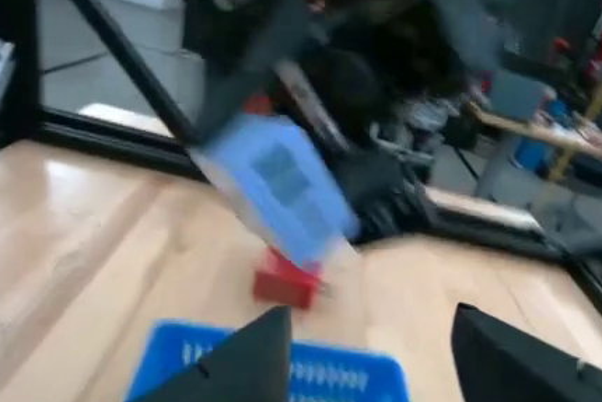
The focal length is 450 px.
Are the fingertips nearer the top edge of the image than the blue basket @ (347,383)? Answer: yes
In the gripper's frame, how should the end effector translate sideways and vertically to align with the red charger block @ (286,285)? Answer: 4.5 cm left, 10.9 cm down
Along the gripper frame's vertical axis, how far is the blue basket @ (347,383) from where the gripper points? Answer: 12.7 cm down
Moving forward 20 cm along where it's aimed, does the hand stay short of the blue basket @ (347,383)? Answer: no
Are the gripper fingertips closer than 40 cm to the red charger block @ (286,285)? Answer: yes
